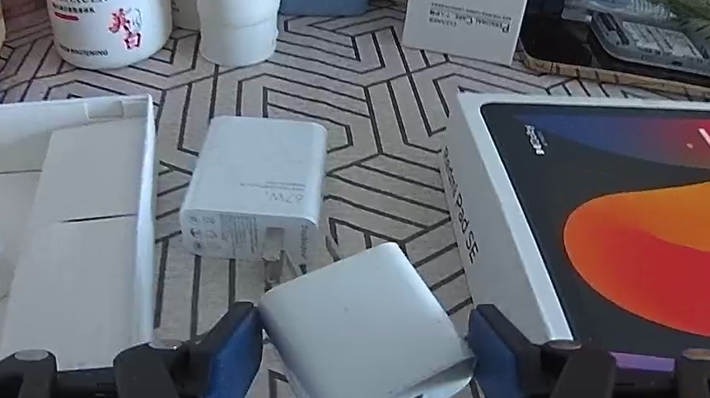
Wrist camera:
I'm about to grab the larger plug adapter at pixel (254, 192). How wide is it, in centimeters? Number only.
5.3
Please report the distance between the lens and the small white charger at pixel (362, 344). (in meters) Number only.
0.133
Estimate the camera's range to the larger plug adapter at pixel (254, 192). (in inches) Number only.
9.3
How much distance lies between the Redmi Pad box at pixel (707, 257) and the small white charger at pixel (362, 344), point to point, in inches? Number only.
6.1
